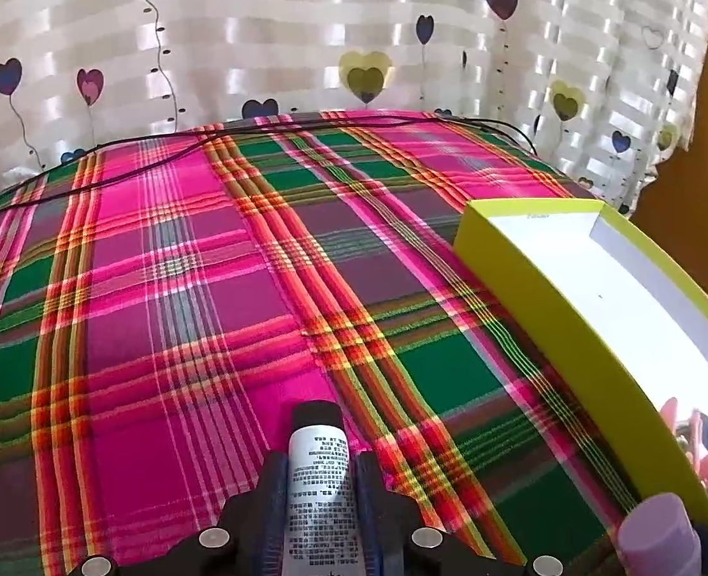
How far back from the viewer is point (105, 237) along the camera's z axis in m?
0.220

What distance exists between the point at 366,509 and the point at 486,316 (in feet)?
0.429

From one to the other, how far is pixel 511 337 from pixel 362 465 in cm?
11.2

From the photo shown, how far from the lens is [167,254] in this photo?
0.208m

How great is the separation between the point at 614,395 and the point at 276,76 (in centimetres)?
45.8

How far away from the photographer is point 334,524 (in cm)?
9.2

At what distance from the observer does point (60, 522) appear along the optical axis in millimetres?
90

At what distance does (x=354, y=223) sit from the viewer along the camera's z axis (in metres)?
0.246

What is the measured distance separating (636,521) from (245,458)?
0.415 ft

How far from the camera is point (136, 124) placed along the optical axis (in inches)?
15.17

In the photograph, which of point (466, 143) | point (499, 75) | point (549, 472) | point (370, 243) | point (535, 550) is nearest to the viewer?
point (535, 550)

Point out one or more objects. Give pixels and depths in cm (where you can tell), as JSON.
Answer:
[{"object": "black cap", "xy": [317, 414], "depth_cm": 12.2}, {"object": "black cable", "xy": [136, 139]}, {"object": "box", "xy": [538, 299], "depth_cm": 17.1}, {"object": "purple tube", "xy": [659, 553]}]

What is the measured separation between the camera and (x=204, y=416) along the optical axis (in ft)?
0.438

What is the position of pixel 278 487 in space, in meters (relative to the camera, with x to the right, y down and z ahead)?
(-0.020, 0.053, 0.094)

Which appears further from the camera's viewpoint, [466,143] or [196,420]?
[466,143]

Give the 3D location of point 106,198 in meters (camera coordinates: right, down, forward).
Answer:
(-0.193, -0.081, 0.265)

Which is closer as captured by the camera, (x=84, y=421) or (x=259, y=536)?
(x=259, y=536)

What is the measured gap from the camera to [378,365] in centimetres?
16.1
